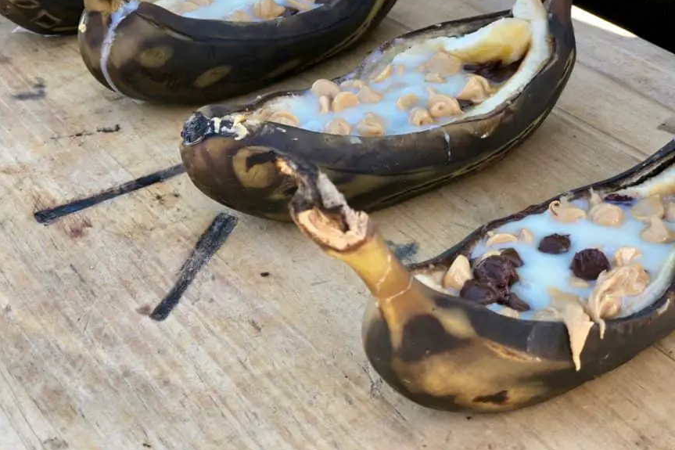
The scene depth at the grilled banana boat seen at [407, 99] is 23.9 in.
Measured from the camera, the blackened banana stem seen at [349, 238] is 18.4 in away.
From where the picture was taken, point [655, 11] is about 29.7 in away.
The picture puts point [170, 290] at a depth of 22.9 in.
